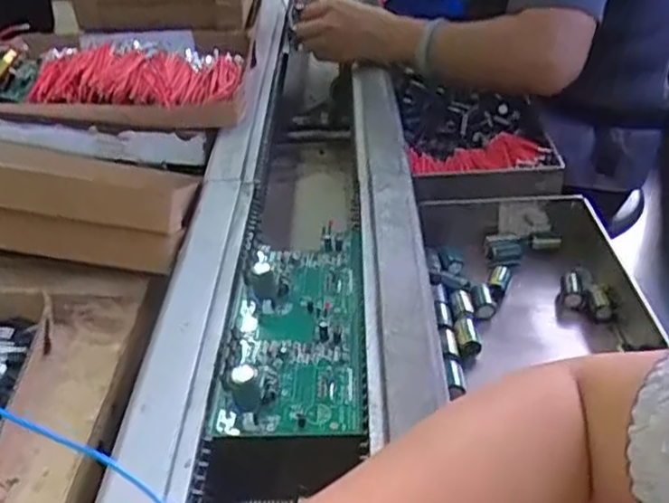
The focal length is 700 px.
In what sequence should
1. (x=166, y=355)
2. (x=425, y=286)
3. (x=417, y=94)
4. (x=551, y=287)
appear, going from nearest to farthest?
(x=166, y=355) < (x=425, y=286) < (x=551, y=287) < (x=417, y=94)

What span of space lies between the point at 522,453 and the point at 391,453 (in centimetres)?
5.9

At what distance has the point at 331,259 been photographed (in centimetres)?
56.9

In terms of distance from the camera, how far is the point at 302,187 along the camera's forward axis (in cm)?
87.1

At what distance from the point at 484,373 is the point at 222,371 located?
0.205m

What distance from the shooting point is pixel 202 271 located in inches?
21.78

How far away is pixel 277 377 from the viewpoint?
1.515ft

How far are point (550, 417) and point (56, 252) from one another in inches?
17.22

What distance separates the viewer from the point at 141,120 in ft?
2.486

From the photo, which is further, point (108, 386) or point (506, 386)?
point (108, 386)

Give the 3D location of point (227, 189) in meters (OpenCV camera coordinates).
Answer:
(-0.100, -0.058, 0.653)

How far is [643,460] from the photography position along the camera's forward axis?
29.7 cm

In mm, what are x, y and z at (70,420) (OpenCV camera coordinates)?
(-175, 112, 464)

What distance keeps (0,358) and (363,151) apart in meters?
0.389

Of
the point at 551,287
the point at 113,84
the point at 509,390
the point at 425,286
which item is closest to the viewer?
the point at 509,390

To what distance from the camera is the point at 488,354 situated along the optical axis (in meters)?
0.540

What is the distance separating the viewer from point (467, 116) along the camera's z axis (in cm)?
81.0

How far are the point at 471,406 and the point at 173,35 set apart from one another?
74.3cm

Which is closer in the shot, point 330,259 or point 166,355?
point 166,355

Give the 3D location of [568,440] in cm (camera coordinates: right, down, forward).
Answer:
(10.8, 8.7, 32.5)

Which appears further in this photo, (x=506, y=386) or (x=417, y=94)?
(x=417, y=94)

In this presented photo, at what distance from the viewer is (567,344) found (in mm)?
546

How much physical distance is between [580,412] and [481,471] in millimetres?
63
